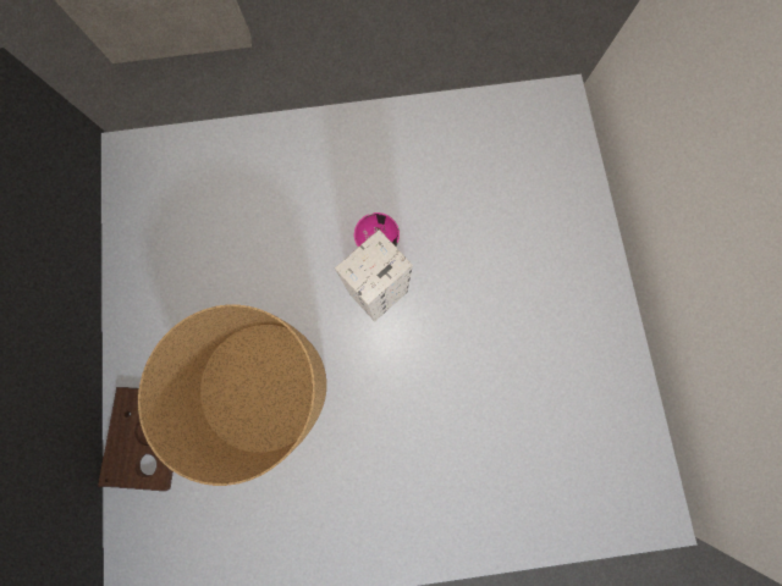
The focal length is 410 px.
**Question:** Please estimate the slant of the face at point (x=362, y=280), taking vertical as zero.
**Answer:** about 90°

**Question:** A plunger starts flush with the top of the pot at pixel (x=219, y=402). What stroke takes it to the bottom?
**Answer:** about 165 millimetres

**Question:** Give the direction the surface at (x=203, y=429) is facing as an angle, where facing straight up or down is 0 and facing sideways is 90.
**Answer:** about 84°

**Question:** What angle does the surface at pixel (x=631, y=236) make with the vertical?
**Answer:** about 0°

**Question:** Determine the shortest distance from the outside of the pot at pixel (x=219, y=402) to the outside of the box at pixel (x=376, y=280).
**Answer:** about 103 millimetres

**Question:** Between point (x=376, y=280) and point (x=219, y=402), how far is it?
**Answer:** about 395 millimetres

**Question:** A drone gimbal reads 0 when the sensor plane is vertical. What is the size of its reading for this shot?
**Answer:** about 79°

